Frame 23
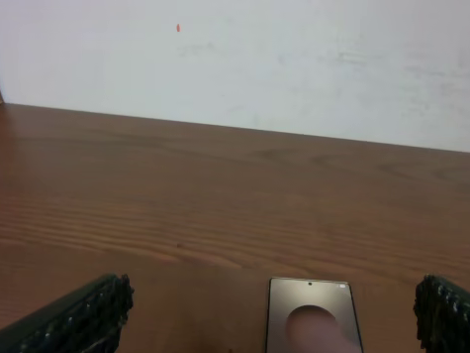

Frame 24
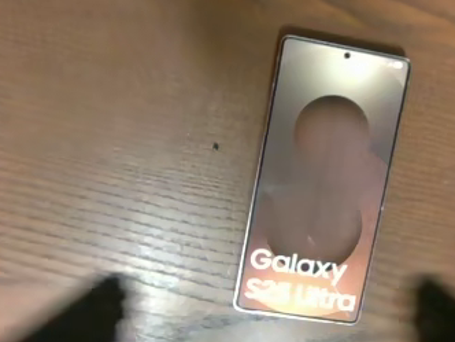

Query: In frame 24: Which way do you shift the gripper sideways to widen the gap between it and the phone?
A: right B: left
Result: B
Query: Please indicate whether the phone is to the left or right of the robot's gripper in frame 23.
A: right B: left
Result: A
